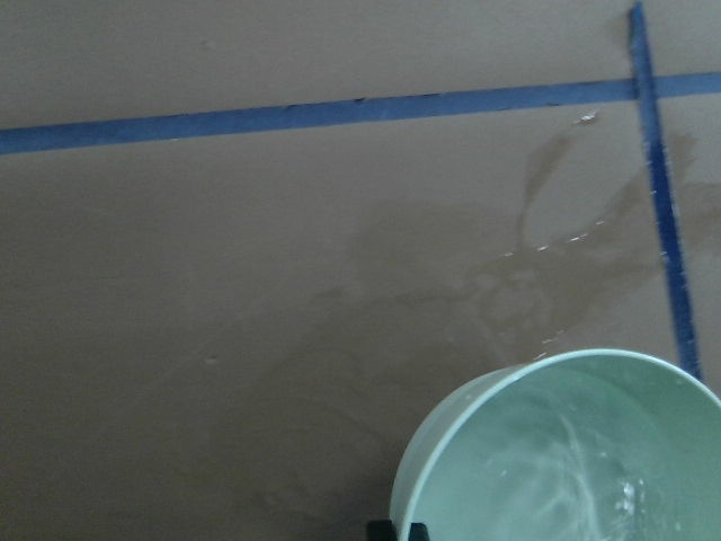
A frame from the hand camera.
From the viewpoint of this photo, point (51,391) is twenty centimetres away.
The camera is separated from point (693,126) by twenty-four centimetres.
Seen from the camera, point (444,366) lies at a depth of twenty-two centimetres.
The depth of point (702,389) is eighteen centimetres.
